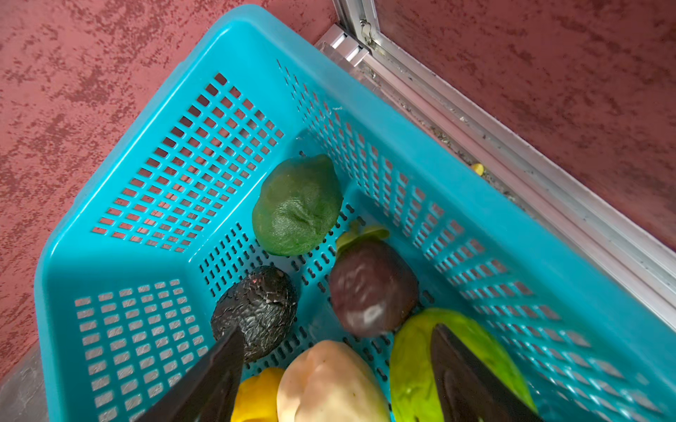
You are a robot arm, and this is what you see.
Given the green fruit at (296, 208) and the teal basket, the farther one from the lens is the teal basket.
The green fruit at (296, 208) measures 2.7 inches across.
A straight line from the green fruit at (296, 208) to the teal basket at (151, 245) would be 6.7 inches long.
